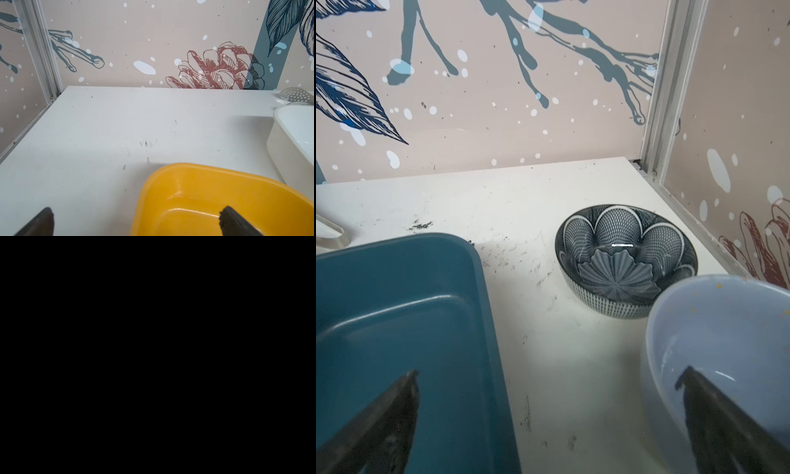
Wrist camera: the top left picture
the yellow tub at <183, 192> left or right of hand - right
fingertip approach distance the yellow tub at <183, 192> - 3.2 inches
